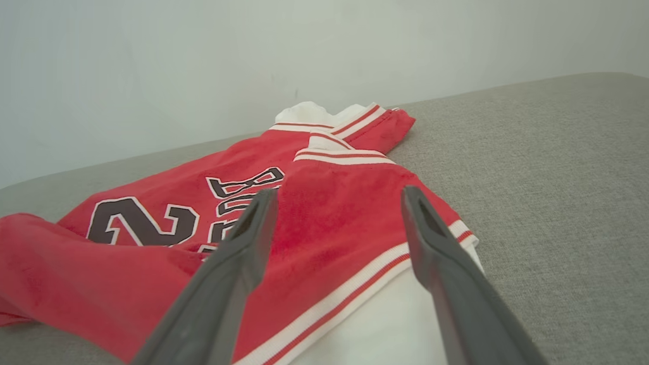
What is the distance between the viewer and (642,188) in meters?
0.18

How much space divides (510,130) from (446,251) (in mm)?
248

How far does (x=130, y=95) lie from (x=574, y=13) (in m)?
0.79

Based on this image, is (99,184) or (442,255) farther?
(99,184)

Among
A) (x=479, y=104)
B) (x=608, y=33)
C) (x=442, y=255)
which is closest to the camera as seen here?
(x=442, y=255)

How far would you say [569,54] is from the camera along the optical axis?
482mm

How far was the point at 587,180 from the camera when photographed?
195 mm

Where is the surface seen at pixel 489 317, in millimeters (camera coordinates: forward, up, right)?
(60, -28, 34)

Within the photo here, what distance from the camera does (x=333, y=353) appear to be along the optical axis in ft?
0.48

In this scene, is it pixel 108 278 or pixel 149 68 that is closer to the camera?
pixel 108 278

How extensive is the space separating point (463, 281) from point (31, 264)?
267 mm

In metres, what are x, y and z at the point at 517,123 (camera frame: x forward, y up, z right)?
(0.278, 0.056, 0.184)

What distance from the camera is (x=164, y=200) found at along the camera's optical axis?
25.8 cm

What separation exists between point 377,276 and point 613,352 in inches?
4.29

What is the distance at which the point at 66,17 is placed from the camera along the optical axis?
548 mm

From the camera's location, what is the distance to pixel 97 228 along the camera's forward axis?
236 mm

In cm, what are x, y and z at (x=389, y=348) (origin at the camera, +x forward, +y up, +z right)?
(14.1, -7.9, 3.1)

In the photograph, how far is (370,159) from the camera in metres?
0.22

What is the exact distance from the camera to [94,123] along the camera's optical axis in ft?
2.14

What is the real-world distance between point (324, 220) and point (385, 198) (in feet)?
0.15

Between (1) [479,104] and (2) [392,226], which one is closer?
(2) [392,226]

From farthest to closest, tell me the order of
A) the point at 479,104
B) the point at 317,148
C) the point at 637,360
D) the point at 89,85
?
the point at 89,85, the point at 479,104, the point at 317,148, the point at 637,360

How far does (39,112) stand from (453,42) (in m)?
0.82
